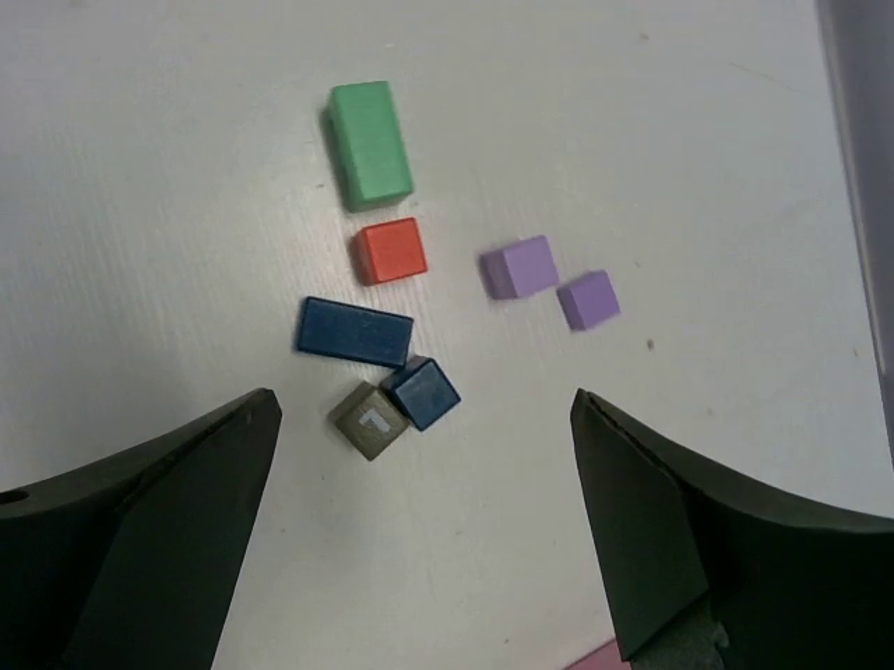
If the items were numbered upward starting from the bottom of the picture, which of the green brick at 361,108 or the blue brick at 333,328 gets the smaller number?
the blue brick

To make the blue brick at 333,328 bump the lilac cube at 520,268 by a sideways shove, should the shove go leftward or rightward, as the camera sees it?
rightward

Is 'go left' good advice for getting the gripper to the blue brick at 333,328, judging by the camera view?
yes

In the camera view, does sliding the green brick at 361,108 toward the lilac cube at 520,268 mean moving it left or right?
right

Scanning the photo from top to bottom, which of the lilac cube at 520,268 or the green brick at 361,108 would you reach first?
the green brick

